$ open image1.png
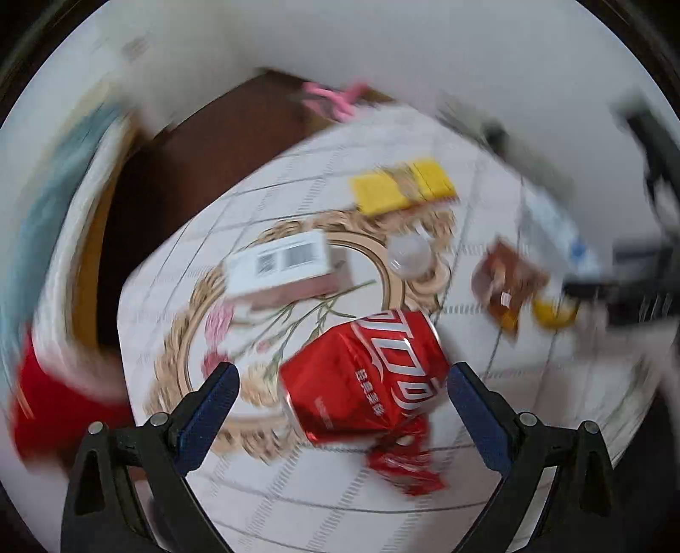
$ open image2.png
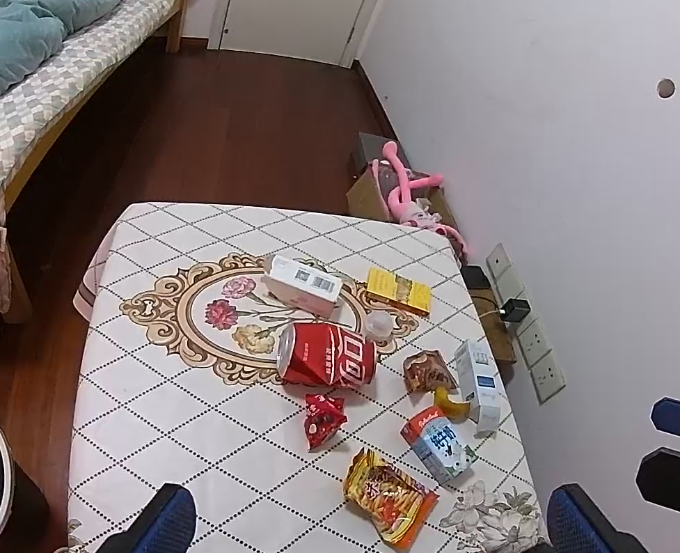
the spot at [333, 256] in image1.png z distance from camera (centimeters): 23.6
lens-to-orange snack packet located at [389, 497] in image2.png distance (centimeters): 41.0
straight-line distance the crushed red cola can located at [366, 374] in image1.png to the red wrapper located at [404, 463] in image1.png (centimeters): 8.7
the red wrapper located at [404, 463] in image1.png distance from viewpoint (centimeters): 15.8
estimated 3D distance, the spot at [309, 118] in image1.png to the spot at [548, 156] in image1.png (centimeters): 79.5
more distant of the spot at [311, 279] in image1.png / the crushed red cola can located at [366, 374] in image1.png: spot at [311, 279] in image1.png
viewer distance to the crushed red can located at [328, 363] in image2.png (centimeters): 47.4
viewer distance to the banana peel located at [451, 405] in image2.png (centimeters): 50.0
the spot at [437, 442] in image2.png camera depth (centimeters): 45.0
